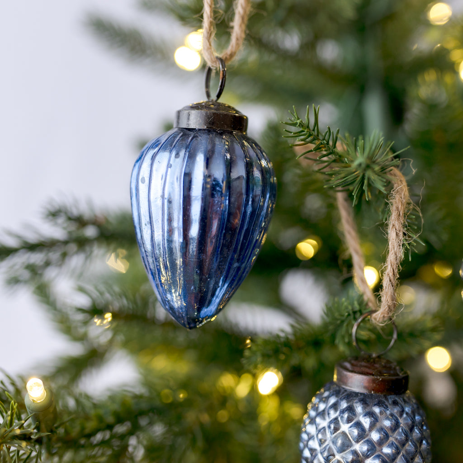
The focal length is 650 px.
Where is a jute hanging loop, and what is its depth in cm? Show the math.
Position in the image: (392, 248)
Edge pixels: (377, 323), (394, 167)
Apparent size = sqrt((394 - 377)^2 + (323 - 167)^2) = 157 px
Physical size: about 4.8 cm
Depth = focal length * physical size / apparent size = 650 * 4.8 / 157 = 19.9 cm
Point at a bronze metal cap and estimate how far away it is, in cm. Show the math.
Position in the image: (371, 375)
Edge pixels: (334, 370), (408, 381)
Apparent size = sqrt((408 - 334)^2 + (381 - 370)^2) = 75 px
Physical size: about 2.3 cm
Depth = focal length * physical size / apparent size = 650 * 2.3 / 75 = 19.9 cm
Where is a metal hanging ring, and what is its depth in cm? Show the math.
Position in the image: (355, 335)
Edge pixels: (353, 326), (393, 344)
Apparent size = sqrt((393 - 353)^2 + (344 - 326)^2) = 44 px
Physical size: about 1.4 cm
Depth = focal length * physical size / apparent size = 650 * 1.4 / 44 = 20.7 cm
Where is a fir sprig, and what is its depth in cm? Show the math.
Position in the image: (345, 155)
Edge pixels: (285, 122), (390, 180)
Apparent size = sqrt((390 - 285)^2 + (180 - 122)^2) = 120 px
Physical size: about 3.7 cm
Depth = focal length * physical size / apparent size = 650 * 3.7 / 120 = 20.0 cm
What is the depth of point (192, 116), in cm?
20.6
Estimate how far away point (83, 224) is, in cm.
27.2
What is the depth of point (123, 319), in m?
0.269
